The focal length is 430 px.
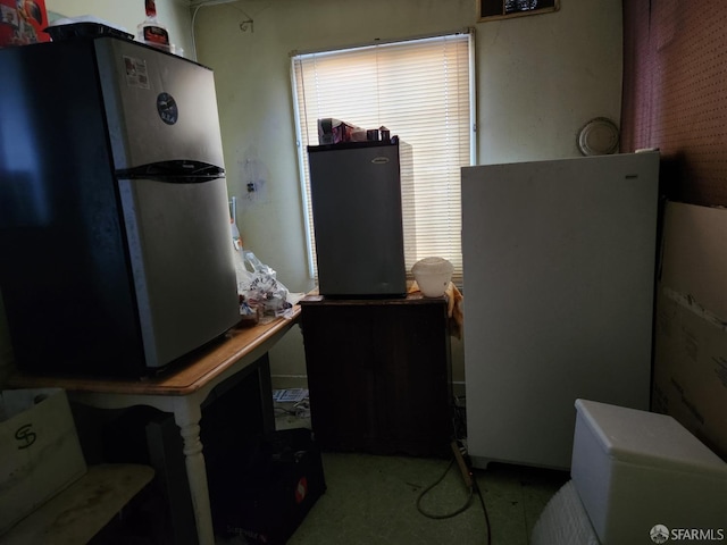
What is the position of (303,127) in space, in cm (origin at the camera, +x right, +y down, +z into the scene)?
(-37, -90, 268)

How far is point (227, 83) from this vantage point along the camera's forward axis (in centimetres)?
273

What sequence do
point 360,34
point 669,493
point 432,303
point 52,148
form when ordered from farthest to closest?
point 360,34, point 432,303, point 52,148, point 669,493

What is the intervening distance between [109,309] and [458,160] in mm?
1958

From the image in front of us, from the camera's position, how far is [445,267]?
6.80 feet

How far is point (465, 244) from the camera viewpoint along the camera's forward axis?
187 centimetres

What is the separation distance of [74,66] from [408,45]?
1779 millimetres

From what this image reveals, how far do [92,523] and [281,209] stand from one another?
197 cm

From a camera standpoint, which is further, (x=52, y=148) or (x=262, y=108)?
(x=262, y=108)

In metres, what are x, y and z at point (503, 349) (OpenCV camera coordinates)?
(0.62, 0.34, 1.89)

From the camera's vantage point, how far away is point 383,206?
2.01m

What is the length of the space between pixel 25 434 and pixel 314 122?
2.11 meters

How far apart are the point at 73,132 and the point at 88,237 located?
317 mm

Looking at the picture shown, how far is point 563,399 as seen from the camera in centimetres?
185

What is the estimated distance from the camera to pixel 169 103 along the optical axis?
141cm

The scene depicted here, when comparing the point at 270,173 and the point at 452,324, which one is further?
the point at 270,173

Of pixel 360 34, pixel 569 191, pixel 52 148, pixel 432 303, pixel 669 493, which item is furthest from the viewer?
pixel 360 34

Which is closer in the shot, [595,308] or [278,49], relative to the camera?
[595,308]

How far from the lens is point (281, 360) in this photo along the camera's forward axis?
9.77 ft

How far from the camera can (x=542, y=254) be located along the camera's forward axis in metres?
1.78

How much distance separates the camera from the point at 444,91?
97.3 inches

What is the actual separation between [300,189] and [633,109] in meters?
1.86

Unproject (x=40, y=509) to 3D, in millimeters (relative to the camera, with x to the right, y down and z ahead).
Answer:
(-943, 691, 1255)
